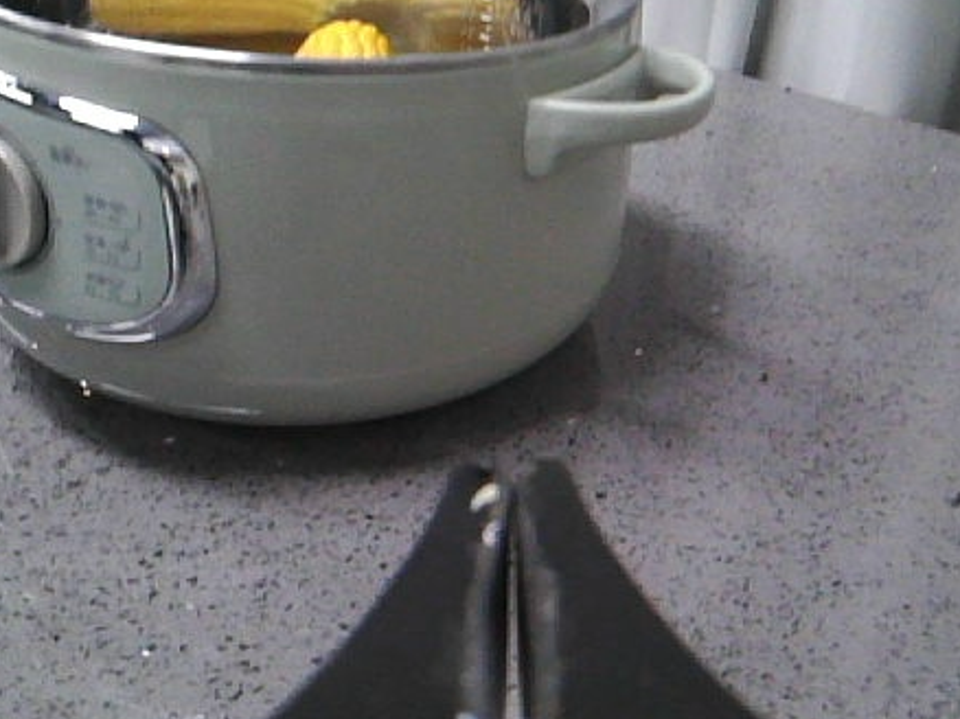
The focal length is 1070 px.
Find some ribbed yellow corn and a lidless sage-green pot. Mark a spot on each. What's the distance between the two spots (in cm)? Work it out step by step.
Ribbed yellow corn: pixel (340, 38), depth ≈ 45.2 cm
Lidless sage-green pot: pixel (358, 242), depth ≈ 29.7 cm
Difference across the image ≈ 9.1 cm
Depth difference = 45.2 - 29.7 = 15.5 cm
Total distance = √(difference across the image² + depth difference²) = √(9.1² + 15.5²) = 18.0 cm
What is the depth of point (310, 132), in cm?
28.0
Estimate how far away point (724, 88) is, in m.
0.69
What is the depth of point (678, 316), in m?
0.44
